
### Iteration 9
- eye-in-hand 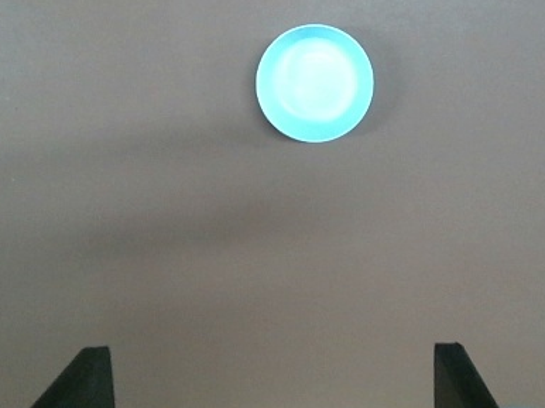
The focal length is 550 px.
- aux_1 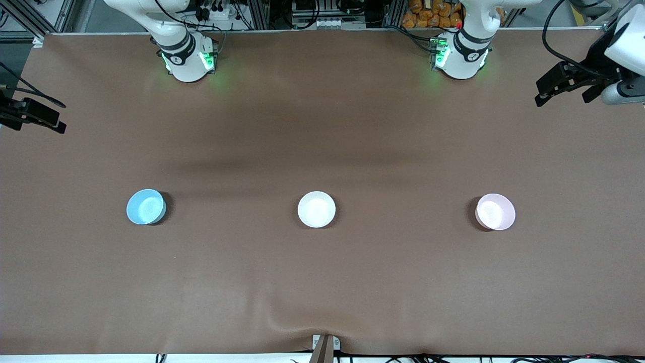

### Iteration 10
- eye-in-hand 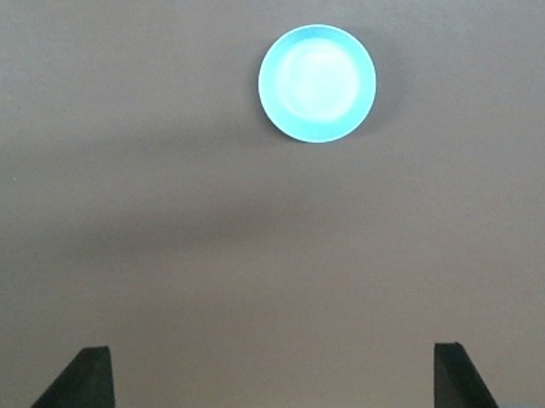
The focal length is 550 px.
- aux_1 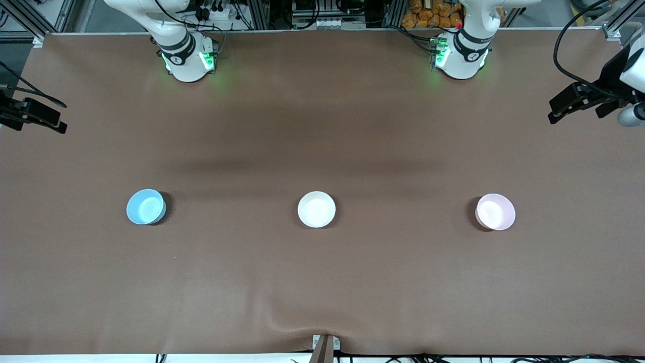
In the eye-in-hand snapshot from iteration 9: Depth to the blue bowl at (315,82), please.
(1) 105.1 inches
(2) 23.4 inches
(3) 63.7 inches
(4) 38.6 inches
(2)
